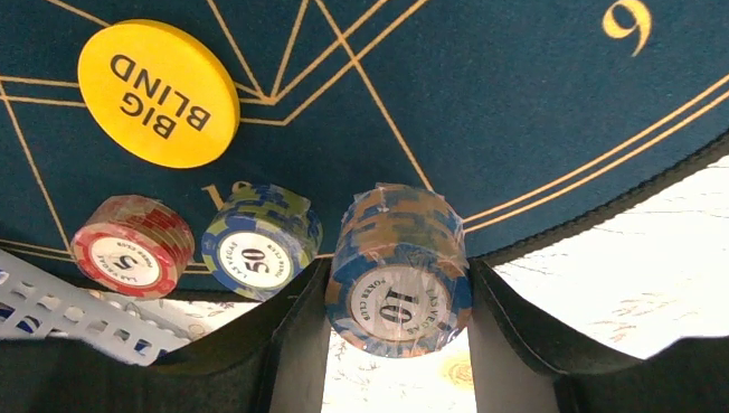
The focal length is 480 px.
Input: Now find how far the spot at column 438, row 152 is from the spot at column 225, row 50.
A. 0.07 meters
B. 0.05 meters
Output: A.
Input: What distance separates the spot at column 292, row 199 from the camera?
A. 0.18 meters
B. 0.27 meters
C. 0.12 meters
D. 0.08 meters
Output: A.
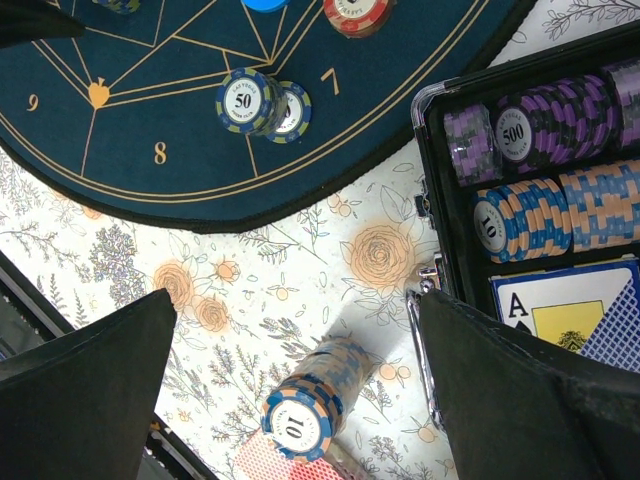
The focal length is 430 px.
Input: Now find how far the spot at column 522, row 128 is from the spot at column 55, row 355.
A. 0.22 meters
B. 0.11 meters
C. 0.83 meters
D. 0.42 meters
Output: A.
Input: What distance separates the spot at column 411, row 245 from the camera?
A. 0.19 meters
B. 0.40 meters
C. 0.27 meters
Output: C.
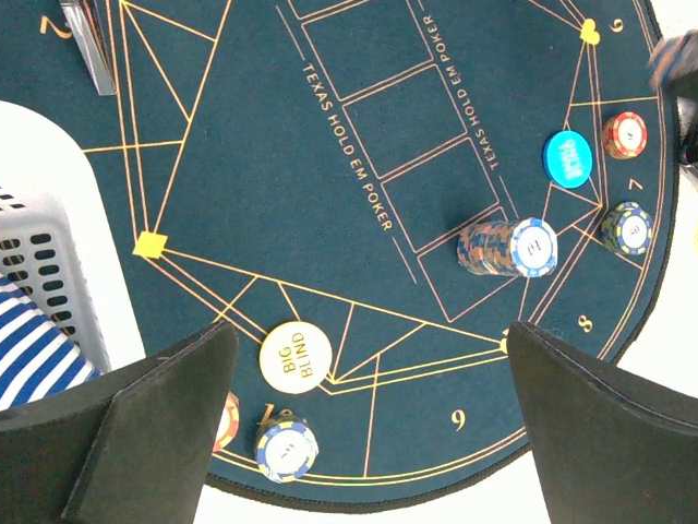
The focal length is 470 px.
Input: Now find how far the spot at column 425, row 292 is from the spot at column 618, row 440.
A. 0.05 meters
B. 0.16 meters
C. 0.29 meters
D. 0.09 meters
Output: C.
Input: What distance separates the spot at column 544, row 94 from the camera?
A. 0.64 meters
B. 0.25 meters
C. 1.04 meters
D. 0.40 meters
Output: D.
